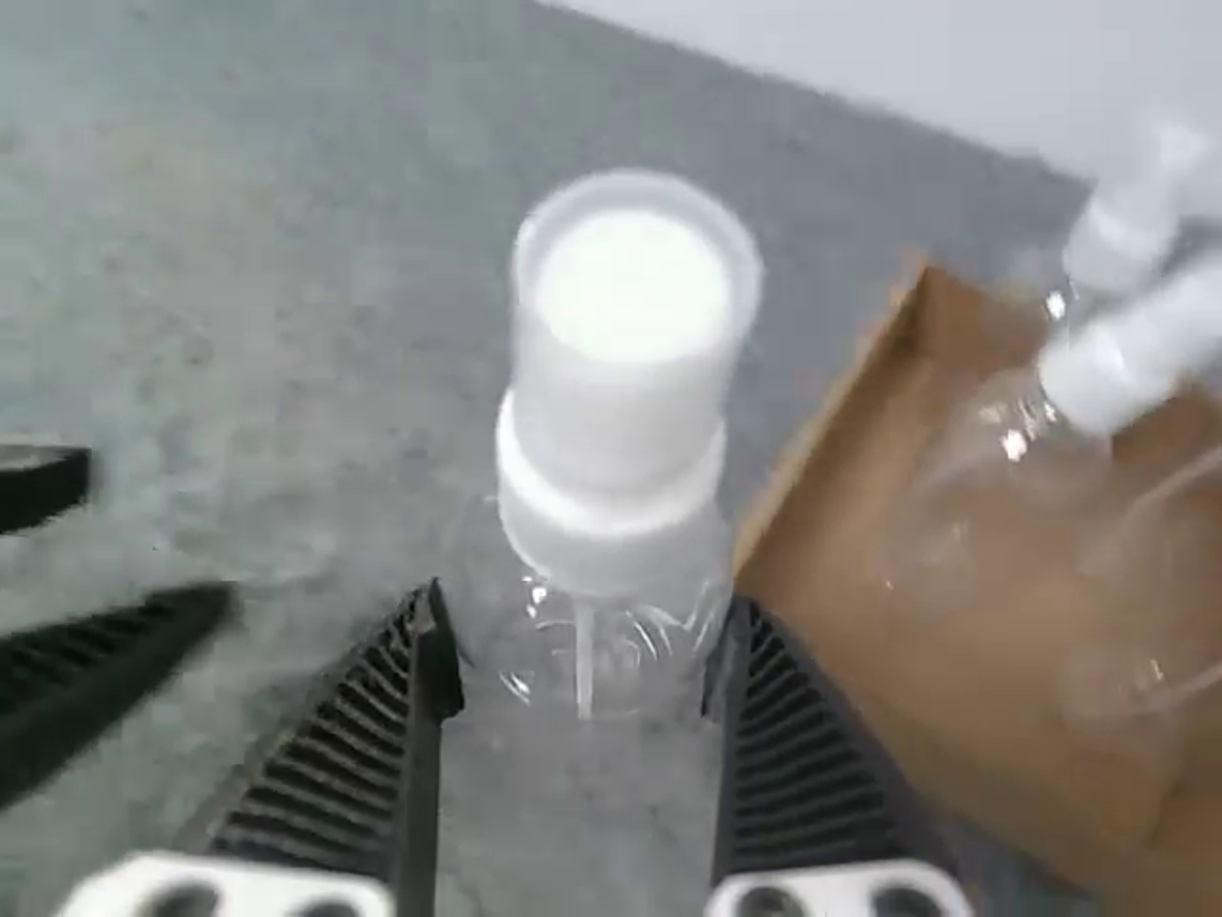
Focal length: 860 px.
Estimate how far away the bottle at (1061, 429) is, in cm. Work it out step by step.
Physical size: about 4.7 cm
Edges: (994, 379), (1109, 464)
Apparent size = sqrt((1109 - 994)^2 + (464 - 379)^2) = 143 px
Depth = focal length * physical size / apparent size = 860 * 4.7 / 143 = 28.3 cm
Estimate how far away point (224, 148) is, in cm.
45.7
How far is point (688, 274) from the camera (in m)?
0.07
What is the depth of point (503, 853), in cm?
27.5
